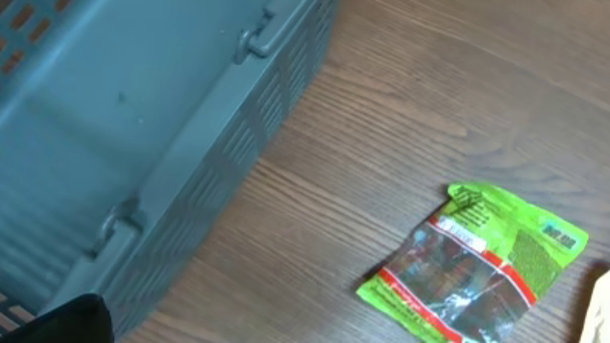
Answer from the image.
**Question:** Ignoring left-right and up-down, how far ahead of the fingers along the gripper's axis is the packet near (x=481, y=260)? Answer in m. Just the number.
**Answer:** 0.284

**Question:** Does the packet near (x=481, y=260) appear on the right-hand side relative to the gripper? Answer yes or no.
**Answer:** Yes.

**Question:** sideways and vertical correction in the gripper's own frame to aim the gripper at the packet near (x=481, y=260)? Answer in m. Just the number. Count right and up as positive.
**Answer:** (0.099, -0.213)

